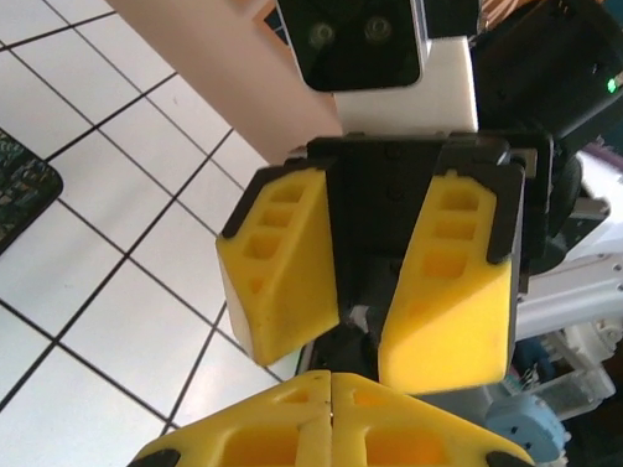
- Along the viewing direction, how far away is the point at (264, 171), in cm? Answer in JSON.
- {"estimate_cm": 16.8}
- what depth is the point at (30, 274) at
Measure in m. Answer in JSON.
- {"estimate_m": 0.349}
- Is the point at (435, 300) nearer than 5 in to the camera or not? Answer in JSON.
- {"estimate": true}
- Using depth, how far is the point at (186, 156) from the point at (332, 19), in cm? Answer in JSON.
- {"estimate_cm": 43.3}
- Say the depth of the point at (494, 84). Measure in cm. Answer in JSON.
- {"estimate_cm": 21.5}
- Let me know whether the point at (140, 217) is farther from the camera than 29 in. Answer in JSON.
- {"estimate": false}
